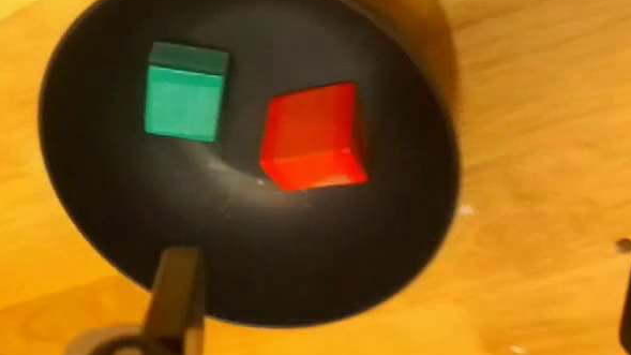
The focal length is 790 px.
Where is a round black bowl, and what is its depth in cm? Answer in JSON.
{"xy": [284, 259], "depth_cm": 38.1}
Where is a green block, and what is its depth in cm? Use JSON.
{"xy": [186, 99], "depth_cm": 34.8}
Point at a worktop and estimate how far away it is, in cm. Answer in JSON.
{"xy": [552, 152], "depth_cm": 34.9}
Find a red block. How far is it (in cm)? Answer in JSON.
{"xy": [311, 135], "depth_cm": 33.4}
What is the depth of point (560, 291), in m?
0.396
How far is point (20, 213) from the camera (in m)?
0.446
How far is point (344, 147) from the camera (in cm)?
32.4
